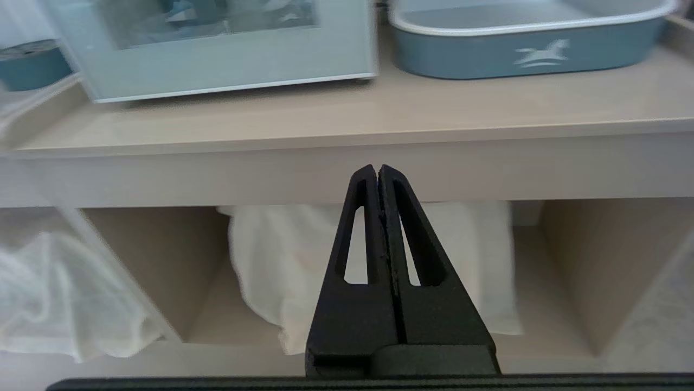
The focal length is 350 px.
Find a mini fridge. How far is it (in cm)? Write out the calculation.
Location: (216, 70)
Edges: (65, 51), (376, 51)
Apparent size = 376 - 65 = 311 px
True size: about 37.6 cm
Depth = focal length * true size / apparent size = 350 * 37.6 / 311 = 42.3 cm
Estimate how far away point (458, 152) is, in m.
0.373
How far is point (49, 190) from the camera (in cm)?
47.6
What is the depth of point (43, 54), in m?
0.580
